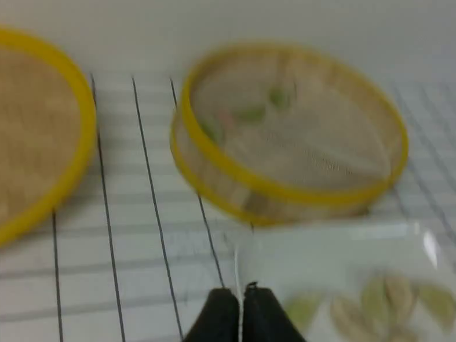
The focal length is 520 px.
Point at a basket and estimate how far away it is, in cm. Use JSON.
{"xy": [291, 141], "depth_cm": 59.8}
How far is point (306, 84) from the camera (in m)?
0.671
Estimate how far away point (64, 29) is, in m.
0.567
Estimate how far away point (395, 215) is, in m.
0.600
